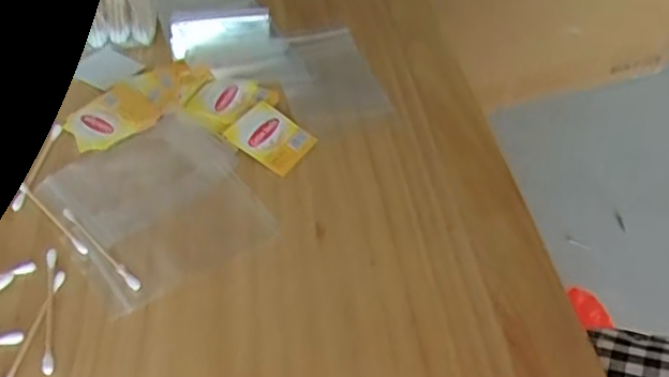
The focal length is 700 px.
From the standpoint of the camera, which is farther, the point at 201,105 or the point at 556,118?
the point at 556,118

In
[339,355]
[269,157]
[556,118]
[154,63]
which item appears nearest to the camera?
[339,355]

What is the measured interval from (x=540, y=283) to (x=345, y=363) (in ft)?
0.394

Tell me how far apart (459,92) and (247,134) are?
0.538ft

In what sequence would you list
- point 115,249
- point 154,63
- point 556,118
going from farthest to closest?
1. point 556,118
2. point 154,63
3. point 115,249

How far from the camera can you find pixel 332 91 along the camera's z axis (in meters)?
0.481

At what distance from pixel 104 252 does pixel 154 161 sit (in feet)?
0.261

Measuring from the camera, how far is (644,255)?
1.353m

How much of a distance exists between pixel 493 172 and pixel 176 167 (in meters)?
0.196

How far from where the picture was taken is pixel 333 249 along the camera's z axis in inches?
15.09

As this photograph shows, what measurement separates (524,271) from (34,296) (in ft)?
0.840

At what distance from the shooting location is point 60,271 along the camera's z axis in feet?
1.175

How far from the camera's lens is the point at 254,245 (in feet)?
1.244

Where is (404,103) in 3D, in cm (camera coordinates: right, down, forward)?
(4.9, -5.9, 48.1)

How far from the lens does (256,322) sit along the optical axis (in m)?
0.345

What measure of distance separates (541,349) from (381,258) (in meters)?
0.094

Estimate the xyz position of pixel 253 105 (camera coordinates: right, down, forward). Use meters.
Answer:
(-0.053, -0.054, 0.456)

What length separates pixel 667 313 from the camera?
1.346 m

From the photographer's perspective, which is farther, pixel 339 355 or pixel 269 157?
pixel 269 157

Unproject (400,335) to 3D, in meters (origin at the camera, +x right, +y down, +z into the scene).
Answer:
(0.033, 0.073, 0.343)

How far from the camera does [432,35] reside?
542mm

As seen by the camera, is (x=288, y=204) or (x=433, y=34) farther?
(x=433, y=34)

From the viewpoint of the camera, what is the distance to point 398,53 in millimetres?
532
